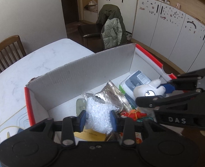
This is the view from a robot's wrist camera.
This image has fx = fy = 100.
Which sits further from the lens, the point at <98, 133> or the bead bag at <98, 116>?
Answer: point at <98, 133>
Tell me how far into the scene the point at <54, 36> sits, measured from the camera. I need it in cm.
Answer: 105.6
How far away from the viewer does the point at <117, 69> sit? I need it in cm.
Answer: 29.0
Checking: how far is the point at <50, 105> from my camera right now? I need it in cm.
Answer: 23.2
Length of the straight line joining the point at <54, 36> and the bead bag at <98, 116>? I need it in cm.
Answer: 122.8
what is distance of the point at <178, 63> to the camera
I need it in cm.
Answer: 135.3
